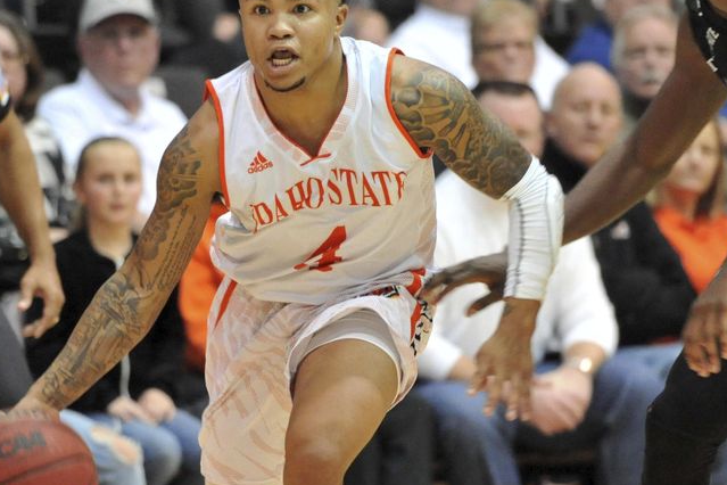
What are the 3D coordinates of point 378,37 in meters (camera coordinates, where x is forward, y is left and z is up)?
(17.29, -0.07, 0.90)

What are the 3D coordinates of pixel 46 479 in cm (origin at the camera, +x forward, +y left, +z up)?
(893, 72, -54)

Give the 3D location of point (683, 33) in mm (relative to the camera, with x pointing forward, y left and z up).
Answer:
(9670, -786, 513)

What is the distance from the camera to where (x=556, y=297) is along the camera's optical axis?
49.2ft

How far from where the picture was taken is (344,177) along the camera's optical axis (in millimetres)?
9195

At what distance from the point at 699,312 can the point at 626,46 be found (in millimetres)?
8687

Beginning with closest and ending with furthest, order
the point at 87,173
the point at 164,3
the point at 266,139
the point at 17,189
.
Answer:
the point at 266,139
the point at 17,189
the point at 87,173
the point at 164,3

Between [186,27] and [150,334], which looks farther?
[186,27]

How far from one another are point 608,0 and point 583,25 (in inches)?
44.4

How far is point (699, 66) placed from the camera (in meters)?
9.71

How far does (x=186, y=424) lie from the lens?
14.1 m

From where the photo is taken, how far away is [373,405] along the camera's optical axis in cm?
891

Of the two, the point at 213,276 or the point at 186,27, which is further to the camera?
the point at 186,27

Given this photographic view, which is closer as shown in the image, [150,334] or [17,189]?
[17,189]

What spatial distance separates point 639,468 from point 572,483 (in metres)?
1.43

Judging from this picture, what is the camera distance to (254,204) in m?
9.21

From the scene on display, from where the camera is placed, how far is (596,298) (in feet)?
49.0

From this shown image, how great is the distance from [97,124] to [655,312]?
8.07 ft

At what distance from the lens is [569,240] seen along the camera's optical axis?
33.1 feet

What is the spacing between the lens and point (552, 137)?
1596cm

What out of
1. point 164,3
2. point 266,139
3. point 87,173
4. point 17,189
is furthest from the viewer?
point 164,3

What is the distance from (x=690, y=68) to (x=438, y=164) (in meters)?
6.51

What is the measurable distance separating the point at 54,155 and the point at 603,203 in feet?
17.9
